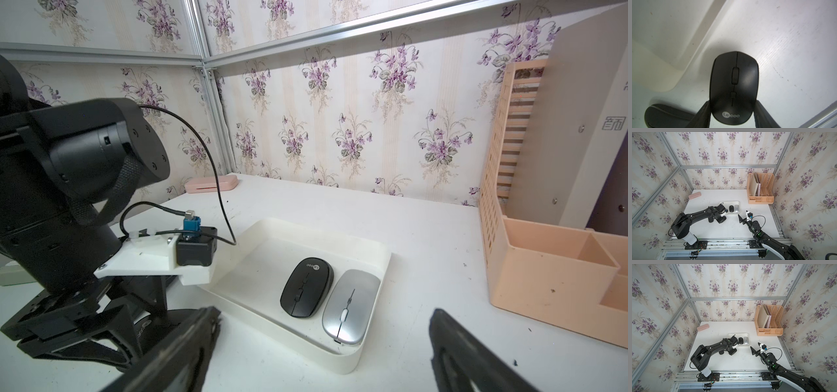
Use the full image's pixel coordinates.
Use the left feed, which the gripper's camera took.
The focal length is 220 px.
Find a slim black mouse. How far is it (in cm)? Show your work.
Location: (307, 287)
Endpoints: (289, 278), (324, 297)
Apparent size = √((324 − 289)² + (297 − 278)²) = 40 px
Real size ≈ 5.6 cm
Depth = focal length × real size / apparent size = 220 × 5.6 / 40 = 30.8 cm
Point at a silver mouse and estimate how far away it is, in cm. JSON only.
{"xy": [350, 305], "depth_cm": 28.8}
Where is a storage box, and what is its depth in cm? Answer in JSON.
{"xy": [306, 353], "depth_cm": 24.4}
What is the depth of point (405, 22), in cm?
45.2
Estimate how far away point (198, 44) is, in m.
0.742
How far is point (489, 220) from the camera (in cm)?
37.9
